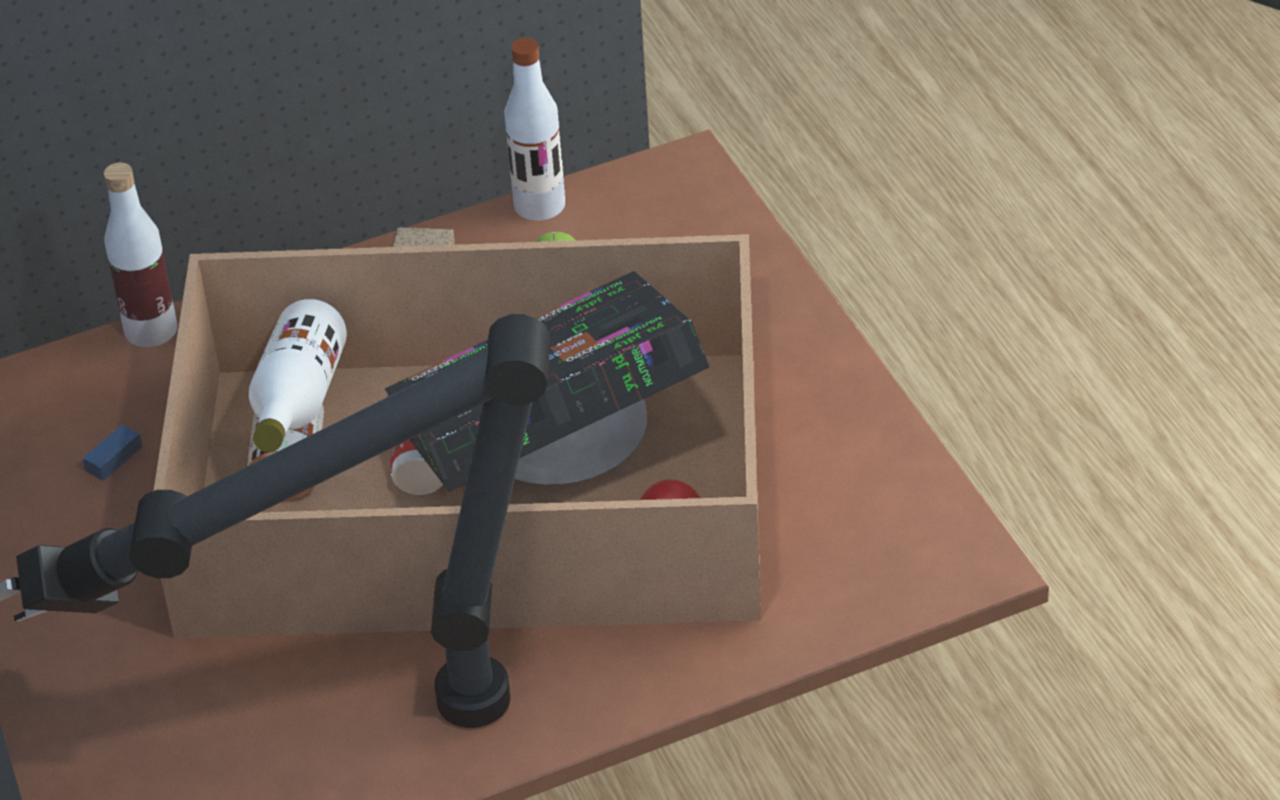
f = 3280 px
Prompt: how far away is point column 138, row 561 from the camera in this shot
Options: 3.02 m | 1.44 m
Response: 3.02 m

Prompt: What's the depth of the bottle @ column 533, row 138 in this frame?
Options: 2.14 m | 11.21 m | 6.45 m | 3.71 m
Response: 3.71 m

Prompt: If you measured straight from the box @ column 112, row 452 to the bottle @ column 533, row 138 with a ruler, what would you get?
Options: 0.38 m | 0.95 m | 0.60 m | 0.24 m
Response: 0.60 m

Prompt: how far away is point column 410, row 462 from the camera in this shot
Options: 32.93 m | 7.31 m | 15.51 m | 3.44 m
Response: 3.44 m

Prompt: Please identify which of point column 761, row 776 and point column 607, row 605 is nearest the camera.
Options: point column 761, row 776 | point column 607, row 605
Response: point column 607, row 605

